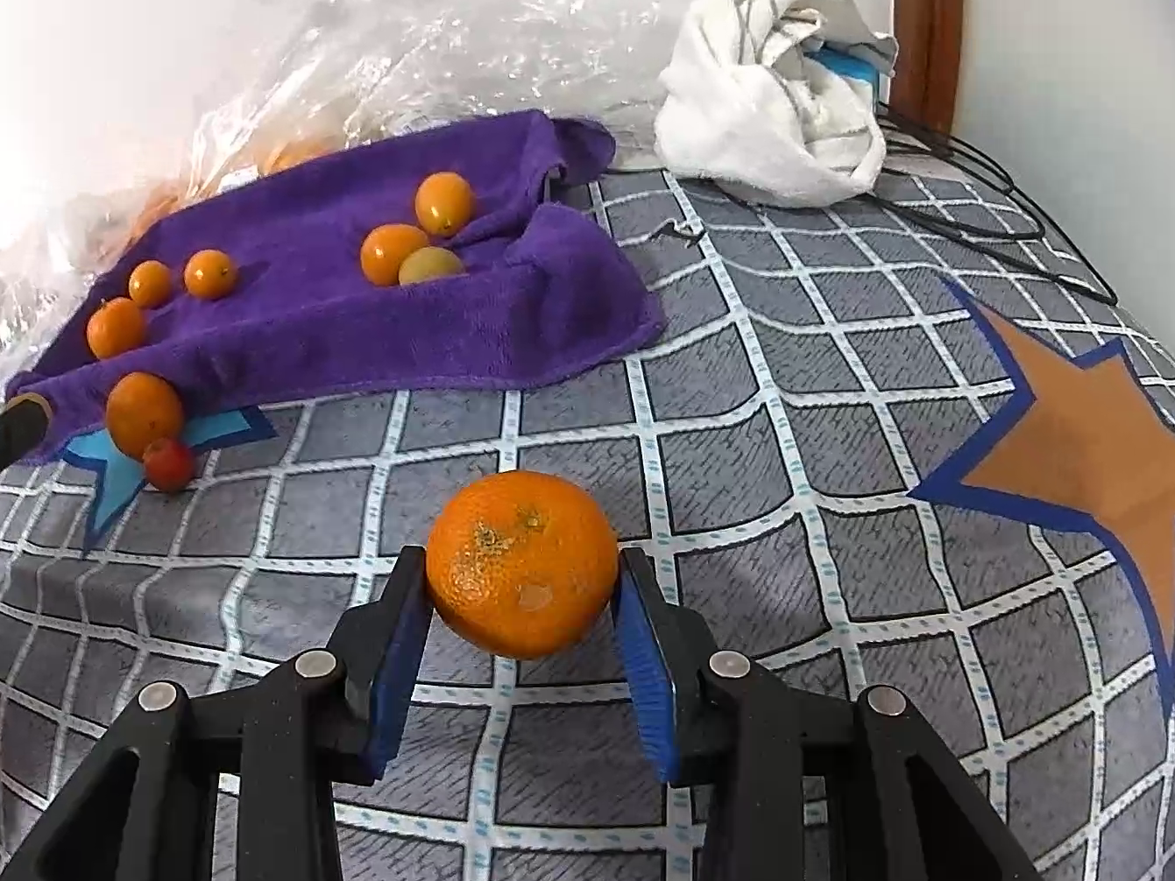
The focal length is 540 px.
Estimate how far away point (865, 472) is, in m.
0.133
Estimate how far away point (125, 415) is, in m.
0.190
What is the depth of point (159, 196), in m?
0.413
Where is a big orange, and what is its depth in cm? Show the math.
Position in the image: (523, 565)
Edges: (436, 520), (606, 605)
Apparent size = √((606 - 436)² + (605 - 520)²) = 190 px
True size ≈ 3.9 cm
Distance from the camera = focal length × true size / apparent size = 540 × 3.9 / 190 = 11.1 cm
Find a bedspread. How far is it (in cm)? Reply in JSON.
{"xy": [819, 390], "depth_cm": 15.5}
